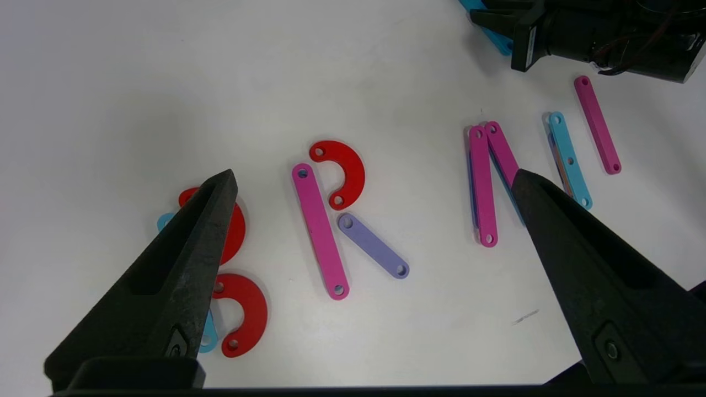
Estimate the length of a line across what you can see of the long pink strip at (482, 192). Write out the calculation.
True span ~ 13.0 cm
Edges: (476, 125), (488, 246)
Span in the image = sqrt((488 - 476)**2 + (246 - 125)**2) = 122 px
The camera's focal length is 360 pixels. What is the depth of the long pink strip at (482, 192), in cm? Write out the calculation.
Depth = focal length * true span / span in the image = 360 * 13.0 / 122 = 38.4 cm
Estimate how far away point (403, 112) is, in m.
0.376
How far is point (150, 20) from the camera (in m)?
0.326
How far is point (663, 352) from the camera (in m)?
0.066
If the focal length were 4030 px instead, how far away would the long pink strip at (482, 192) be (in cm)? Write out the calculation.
Depth = focal length * true span / span in the image = 4030 * 13.0 / 122 = 429.4 cm
